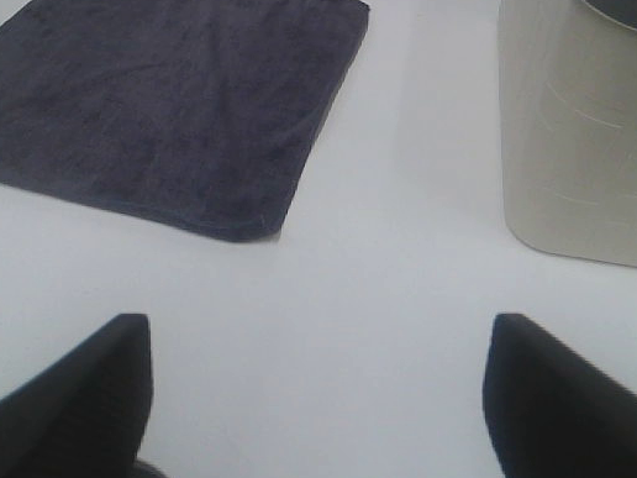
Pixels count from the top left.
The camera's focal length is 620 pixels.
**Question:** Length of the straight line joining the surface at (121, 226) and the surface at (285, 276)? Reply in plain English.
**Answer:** ~12.6 cm

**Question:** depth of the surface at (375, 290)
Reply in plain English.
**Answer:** About 42.1 cm from the camera.

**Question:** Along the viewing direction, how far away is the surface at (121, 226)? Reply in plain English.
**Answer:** 44.7 cm, roughly.

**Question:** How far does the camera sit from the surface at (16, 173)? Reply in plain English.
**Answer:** 47.4 cm or so.

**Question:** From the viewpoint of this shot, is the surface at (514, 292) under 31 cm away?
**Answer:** No

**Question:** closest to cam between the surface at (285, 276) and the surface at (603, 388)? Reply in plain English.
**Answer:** The surface at (603, 388) is the nearer one.

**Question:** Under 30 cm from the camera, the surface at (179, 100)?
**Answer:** No

